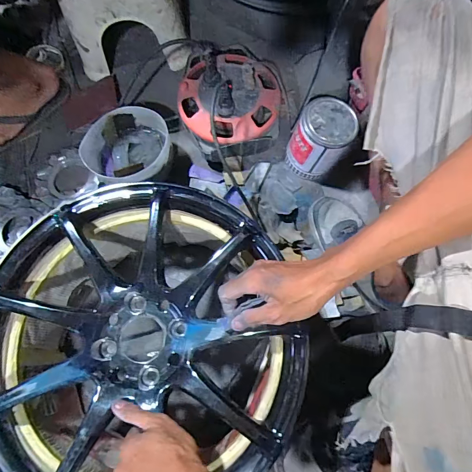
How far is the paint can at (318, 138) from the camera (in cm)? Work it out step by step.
Endpoints: (342, 101), (301, 177)
Real size ~ 17.0 cm
Apparent size = sqrt((342 - 301)**2 + (177 - 101)**2) = 86 px
Focal length ~ 350 px
Depth = focal length * real size / apparent size = 350 * 17.0 / 86 = 69.2 cm
